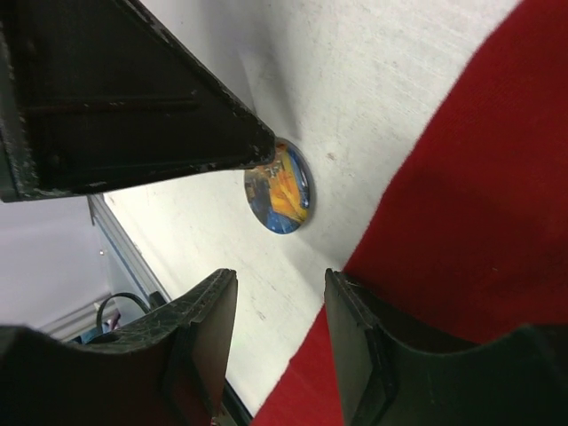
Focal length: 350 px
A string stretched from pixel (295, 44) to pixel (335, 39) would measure 0.02 m.
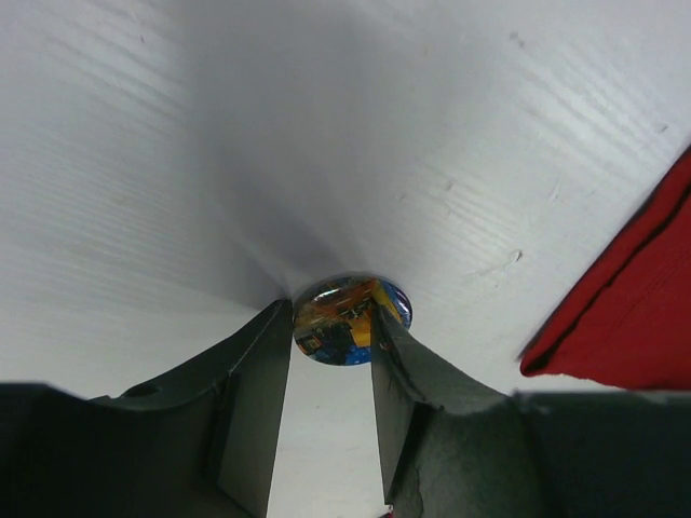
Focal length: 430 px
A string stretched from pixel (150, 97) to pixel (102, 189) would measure 0.03 m.
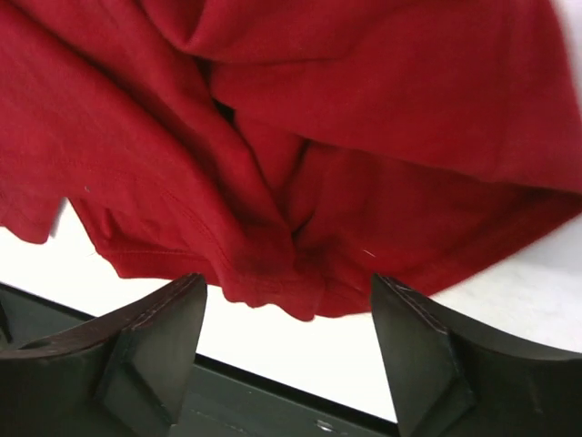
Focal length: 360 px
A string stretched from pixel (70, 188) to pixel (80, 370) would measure 0.20 m.
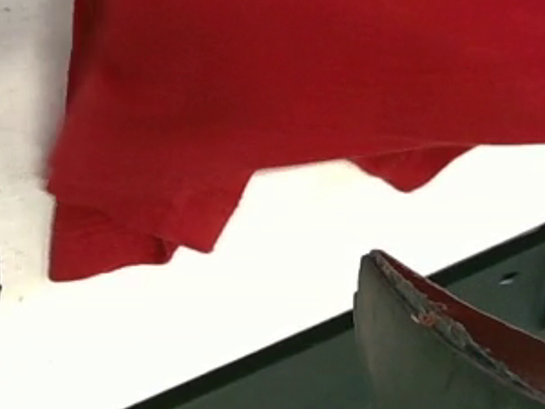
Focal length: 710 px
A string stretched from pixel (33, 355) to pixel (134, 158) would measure 0.09 m.
